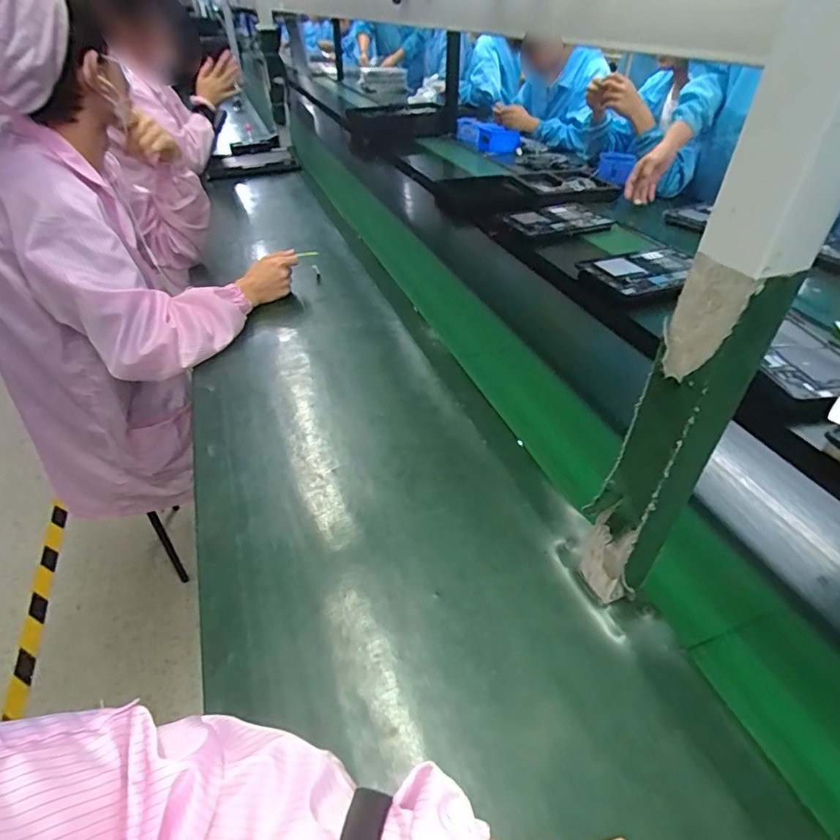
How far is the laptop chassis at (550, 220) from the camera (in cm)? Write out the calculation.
Endpoints: (511, 231), (606, 216)
Physical size ~ 24.6 cm
Apparent size = sqrt((606 - 511)**2 + (231 - 216)**2) = 96 px
Focal length ~ 490 px
Depth = focal length * physical size / apparent size = 490 * 24.6 / 96 = 125.6 cm
